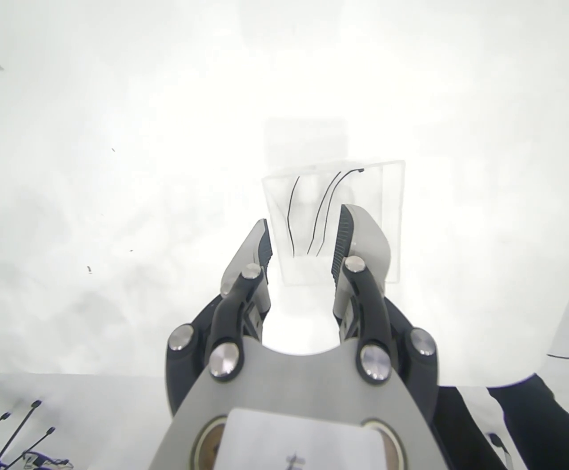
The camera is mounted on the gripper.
point <227, 193> observed depth ... 7.5 inches
point <329, 178> vs point <95, 409> closest ... Point <329, 178>
point <227, 193> ↔ point <95, 409> distance ... 119.2 inches
